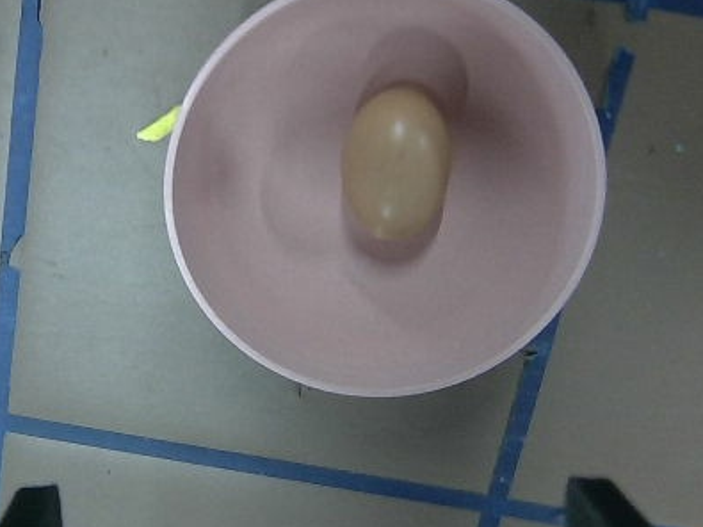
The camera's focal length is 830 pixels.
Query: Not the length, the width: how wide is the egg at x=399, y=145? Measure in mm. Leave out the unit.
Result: 40
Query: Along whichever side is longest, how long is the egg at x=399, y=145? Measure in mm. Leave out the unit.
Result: 58
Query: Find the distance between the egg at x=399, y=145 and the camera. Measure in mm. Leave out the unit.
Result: 311
